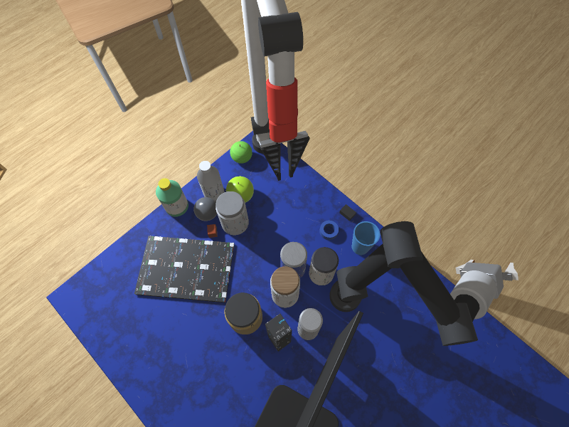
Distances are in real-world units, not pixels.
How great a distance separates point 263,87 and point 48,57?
1.88 metres

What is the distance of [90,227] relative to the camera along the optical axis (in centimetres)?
183.1

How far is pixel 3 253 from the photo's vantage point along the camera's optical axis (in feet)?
5.83

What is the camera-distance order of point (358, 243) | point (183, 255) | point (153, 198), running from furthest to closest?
1. point (153, 198)
2. point (183, 255)
3. point (358, 243)

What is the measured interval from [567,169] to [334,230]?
1507 millimetres

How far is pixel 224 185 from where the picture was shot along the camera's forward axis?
1198mm

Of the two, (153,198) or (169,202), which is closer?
(169,202)

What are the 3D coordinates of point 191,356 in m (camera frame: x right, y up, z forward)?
(-0.229, -0.353, 0.995)

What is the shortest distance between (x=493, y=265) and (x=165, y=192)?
799mm

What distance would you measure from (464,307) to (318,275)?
13.84 inches

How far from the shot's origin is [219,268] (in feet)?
3.54

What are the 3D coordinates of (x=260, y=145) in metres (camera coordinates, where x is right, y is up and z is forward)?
(-0.041, 0.117, 0.697)

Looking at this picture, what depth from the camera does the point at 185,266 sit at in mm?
1083

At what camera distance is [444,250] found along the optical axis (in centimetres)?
178.2

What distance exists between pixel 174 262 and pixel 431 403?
72.9 cm

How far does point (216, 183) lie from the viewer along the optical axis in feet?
3.58

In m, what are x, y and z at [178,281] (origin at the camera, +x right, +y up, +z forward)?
(-0.281, -0.179, 1.065)

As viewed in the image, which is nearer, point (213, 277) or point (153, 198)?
point (213, 277)

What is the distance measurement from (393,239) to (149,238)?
2.301ft

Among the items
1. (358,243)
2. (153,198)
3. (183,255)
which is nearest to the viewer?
(358,243)

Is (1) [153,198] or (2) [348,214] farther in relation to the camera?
(1) [153,198]

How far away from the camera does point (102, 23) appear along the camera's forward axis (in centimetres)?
173.2

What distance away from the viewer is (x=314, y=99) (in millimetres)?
2139
